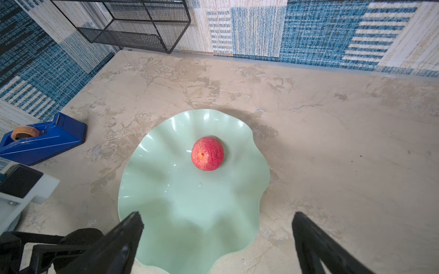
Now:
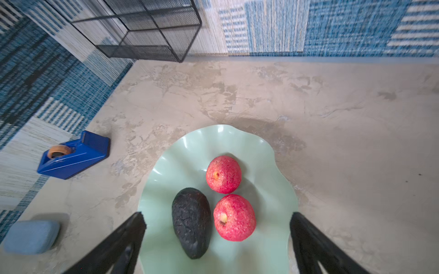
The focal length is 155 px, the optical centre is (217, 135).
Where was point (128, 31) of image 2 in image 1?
[113, 19]
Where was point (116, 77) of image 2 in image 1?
[96, 65]
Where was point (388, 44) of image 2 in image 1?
[343, 58]
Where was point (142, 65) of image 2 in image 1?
[125, 56]
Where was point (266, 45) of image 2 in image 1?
[248, 49]
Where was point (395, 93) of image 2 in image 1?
[346, 95]
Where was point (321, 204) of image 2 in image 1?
[288, 180]
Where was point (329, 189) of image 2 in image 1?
[295, 169]
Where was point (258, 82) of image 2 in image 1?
[239, 79]
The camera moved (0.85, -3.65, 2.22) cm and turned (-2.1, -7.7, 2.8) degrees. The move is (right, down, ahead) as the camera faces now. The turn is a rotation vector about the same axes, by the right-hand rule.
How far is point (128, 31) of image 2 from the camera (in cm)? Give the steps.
Match in image 1: (113, 19)
Lens distortion: small, but non-square pixels can throw off triangulation
Estimated depth ≈ 53.7 cm
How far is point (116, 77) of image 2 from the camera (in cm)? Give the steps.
Match in image 1: (96, 65)
Lens distortion: small
With the camera's turn undone = (96, 65) rotated by (2.1, 7.7, -2.8) degrees = (122, 70)
Parallax in y = 70 − 77 = -7 px, too small to triangulate
Estimated depth ≈ 63.6 cm
